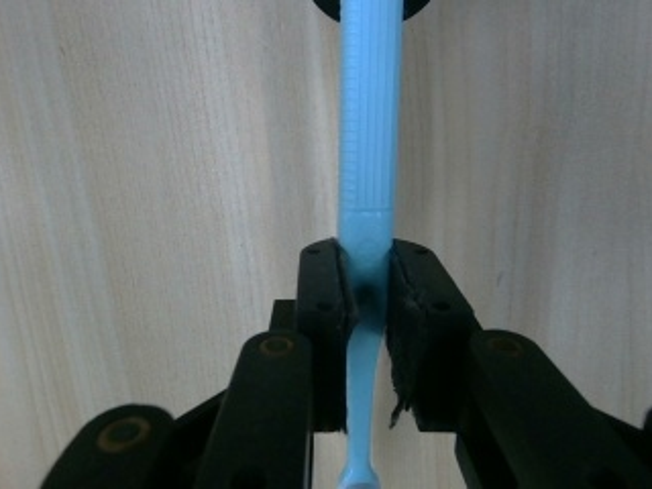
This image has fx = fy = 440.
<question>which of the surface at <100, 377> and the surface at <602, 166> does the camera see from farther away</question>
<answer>The surface at <100, 377></answer>
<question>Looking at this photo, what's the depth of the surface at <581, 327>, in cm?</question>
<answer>Roughly 14.4 cm</answer>
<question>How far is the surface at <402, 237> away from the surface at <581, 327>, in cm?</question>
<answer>Roughly 6.7 cm</answer>
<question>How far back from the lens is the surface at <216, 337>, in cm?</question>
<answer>Roughly 15.3 cm</answer>
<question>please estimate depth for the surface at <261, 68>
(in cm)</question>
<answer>Roughly 13.3 cm</answer>
